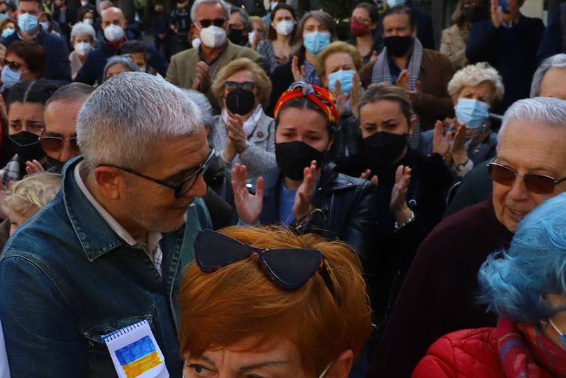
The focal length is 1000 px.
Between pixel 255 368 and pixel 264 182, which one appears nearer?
pixel 255 368

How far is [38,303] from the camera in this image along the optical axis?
251cm

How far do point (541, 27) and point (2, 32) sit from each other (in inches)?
396

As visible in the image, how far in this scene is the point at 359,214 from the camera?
4.34 metres

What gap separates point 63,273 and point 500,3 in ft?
21.9

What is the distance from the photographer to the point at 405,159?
4.91 meters

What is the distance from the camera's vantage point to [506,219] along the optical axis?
3.27 m

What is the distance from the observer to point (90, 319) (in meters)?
2.59

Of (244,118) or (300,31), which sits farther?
(300,31)

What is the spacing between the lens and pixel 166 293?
2770mm

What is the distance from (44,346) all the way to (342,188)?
2.10 meters

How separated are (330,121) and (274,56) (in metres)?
5.79

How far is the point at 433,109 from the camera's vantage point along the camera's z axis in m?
6.61

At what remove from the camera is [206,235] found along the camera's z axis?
1862 mm

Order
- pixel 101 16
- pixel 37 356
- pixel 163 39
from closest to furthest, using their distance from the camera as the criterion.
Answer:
pixel 37 356
pixel 101 16
pixel 163 39

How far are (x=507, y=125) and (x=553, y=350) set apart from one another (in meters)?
1.16

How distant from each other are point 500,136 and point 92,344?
1.58 meters

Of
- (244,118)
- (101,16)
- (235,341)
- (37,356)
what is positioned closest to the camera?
(235,341)

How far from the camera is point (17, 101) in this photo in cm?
510

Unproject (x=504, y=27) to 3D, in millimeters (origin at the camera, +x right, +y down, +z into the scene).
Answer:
(1868, -1366, 8704)

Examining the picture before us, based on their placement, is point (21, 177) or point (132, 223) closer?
point (132, 223)

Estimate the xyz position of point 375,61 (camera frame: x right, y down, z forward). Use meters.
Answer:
(0.67, -0.94, 7.46)

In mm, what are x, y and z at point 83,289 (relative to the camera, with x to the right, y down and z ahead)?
(-523, 264, 2582)
